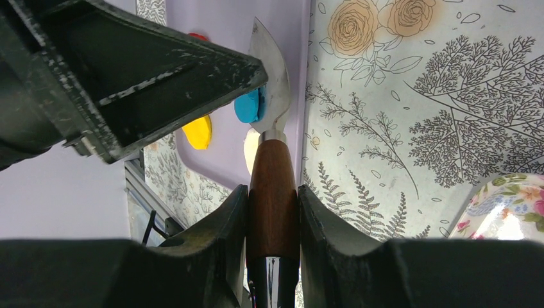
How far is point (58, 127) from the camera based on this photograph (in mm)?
127

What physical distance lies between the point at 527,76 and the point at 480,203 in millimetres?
71

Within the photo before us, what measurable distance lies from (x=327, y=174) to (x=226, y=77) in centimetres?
13.7

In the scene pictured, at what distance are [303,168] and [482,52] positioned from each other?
156 millimetres

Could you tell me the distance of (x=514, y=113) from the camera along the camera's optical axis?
14.8cm

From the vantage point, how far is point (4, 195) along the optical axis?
1.603ft

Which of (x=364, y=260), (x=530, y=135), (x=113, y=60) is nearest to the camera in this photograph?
(x=364, y=260)

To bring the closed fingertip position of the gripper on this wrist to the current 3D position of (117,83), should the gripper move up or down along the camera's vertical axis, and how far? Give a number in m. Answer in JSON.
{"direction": "up", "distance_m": 0.052}

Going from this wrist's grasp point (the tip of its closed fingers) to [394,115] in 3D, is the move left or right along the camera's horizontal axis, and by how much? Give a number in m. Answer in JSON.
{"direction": "right", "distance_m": 0.084}

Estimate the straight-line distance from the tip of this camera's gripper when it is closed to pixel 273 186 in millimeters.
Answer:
14

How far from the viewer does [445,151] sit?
17.5cm

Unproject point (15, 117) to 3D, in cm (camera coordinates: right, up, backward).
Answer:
(-12.6, 1.9, -13.4)

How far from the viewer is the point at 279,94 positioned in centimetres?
21.4

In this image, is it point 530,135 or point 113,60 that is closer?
point 113,60

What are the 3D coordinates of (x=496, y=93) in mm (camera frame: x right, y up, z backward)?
(123, 35, -151)

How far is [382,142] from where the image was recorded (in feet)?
0.665

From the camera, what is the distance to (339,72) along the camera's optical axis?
0.702 feet

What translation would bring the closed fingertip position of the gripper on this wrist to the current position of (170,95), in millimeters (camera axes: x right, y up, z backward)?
(-49, 48, 17)

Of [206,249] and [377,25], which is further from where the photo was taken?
[377,25]

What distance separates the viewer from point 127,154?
12.4cm

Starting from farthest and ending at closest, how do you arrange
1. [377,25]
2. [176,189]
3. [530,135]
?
[176,189] > [377,25] > [530,135]

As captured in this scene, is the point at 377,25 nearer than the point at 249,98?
Yes

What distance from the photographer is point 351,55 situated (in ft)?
0.671

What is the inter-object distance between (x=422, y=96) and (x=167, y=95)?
15.3 centimetres

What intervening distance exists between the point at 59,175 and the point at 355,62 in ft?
1.955

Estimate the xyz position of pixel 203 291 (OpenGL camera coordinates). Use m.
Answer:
(-0.015, -0.027, -0.056)

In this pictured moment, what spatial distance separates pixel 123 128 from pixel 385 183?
0.176 m
